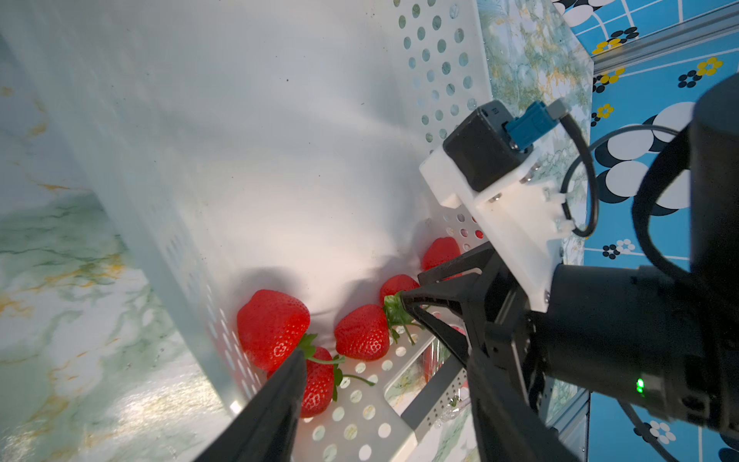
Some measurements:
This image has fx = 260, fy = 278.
Left or right of the gripper: the red strawberry at (360,332)?
(A) right
(B) left
B
Determine the axial distance between the fingertips and the red strawberry at (360,332).
(A) 7.4 centimetres
(B) 4.1 centimetres
(C) 2.3 centimetres
(D) 13.1 centimetres
A
